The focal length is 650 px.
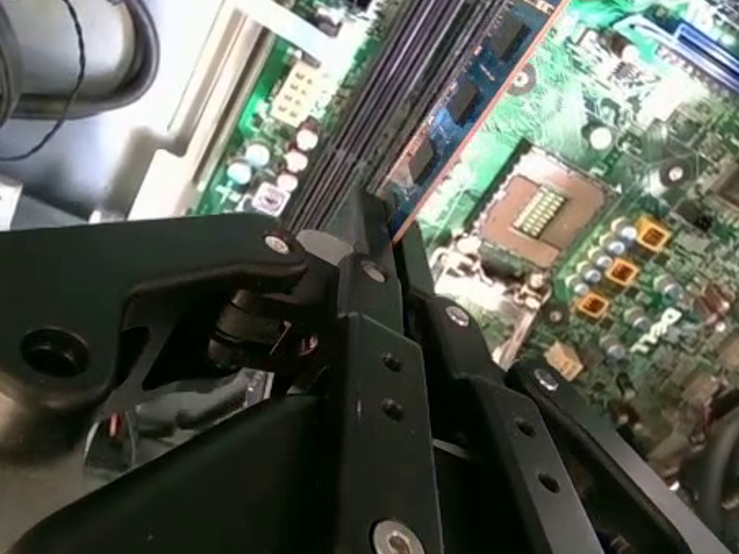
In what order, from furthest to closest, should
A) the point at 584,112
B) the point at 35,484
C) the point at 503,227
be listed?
the point at 503,227 → the point at 584,112 → the point at 35,484

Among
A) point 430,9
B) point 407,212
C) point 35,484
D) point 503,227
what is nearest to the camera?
point 35,484

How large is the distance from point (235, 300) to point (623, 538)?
0.223 feet

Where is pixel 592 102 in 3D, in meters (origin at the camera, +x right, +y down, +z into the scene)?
(0.080, -0.063, 0.232)

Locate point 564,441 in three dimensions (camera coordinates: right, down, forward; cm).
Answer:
(3.2, 2.7, 10.7)

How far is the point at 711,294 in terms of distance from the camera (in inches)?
10.92

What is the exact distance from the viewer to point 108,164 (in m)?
0.247

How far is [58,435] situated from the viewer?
6.6 centimetres

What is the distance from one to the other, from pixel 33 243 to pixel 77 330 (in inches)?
0.63

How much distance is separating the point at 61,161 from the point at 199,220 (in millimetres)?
171

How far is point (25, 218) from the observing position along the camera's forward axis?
0.773ft

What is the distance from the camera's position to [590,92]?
230 millimetres

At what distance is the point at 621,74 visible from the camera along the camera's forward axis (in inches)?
8.92

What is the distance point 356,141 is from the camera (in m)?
0.228

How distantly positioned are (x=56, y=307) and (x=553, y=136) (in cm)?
20.3

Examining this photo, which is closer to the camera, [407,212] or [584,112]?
[407,212]

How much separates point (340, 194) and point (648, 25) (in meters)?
0.118

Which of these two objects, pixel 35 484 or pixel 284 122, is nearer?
pixel 35 484

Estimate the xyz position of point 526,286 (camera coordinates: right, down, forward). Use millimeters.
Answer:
(65, 4, 269)

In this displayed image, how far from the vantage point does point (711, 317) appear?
0.282 metres

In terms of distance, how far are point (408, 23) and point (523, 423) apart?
0.154 meters

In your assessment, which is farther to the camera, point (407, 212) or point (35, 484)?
point (407, 212)

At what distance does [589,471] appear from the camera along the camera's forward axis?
4.08 inches
